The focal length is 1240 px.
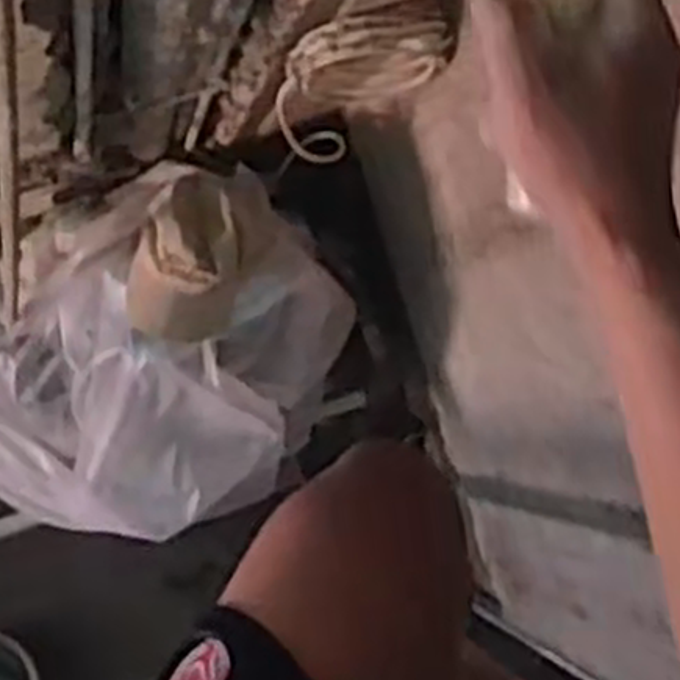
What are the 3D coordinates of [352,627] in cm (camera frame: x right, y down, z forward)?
(0.6, 15.2, 66.4)

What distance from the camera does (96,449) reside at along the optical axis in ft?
6.228

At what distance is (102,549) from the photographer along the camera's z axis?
209.6cm

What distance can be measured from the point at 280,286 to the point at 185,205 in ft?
0.720

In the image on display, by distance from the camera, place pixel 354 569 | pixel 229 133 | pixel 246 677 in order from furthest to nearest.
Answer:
pixel 229 133 → pixel 354 569 → pixel 246 677

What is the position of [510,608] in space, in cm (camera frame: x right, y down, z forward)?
(30.1, 47.6, 223.1)

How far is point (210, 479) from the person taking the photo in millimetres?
1945

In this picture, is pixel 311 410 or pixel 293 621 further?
pixel 311 410

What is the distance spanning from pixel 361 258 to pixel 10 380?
2.336 feet

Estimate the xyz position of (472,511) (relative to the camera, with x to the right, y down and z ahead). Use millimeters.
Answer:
(235, 305, 2225)

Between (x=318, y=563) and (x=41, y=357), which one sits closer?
(x=318, y=563)

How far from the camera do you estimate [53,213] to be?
7.300ft

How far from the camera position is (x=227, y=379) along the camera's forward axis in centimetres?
182.3

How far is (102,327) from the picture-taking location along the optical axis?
1782 mm

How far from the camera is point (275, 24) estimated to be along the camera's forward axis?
4.633 ft

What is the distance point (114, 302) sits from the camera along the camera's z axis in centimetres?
178.6

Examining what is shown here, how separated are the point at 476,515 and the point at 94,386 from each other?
30.29 inches

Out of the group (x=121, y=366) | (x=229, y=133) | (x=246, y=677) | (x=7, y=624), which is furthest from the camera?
(x=7, y=624)

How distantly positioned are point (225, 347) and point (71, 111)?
0.474 meters

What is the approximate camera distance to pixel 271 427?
6.442ft

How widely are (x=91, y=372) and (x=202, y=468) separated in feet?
0.872

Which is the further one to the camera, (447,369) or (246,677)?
(447,369)

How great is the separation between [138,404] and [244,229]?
0.991ft
